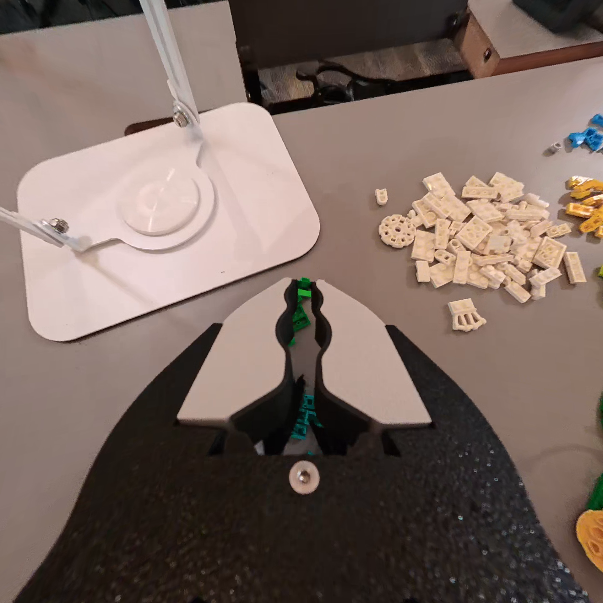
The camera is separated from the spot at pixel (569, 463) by 157 millimetres.
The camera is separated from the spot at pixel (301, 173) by 220 millimetres.
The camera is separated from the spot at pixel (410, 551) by 41 millimetres.
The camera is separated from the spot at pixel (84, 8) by 1368 millimetres.
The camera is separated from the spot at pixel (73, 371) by 177 millimetres.
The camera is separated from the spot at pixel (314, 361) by 176 millimetres.
